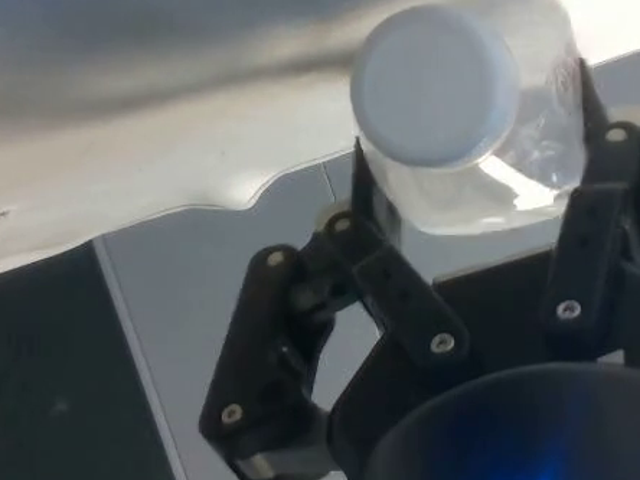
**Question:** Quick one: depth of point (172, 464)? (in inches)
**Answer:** around 54.3 inches

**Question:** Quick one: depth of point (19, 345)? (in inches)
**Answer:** around 47.1 inches

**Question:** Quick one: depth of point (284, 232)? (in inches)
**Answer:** around 51.7 inches

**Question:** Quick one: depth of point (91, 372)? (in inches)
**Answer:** around 50.8 inches

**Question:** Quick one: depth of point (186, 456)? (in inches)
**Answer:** around 54.3 inches

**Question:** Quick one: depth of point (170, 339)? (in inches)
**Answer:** around 54.3 inches

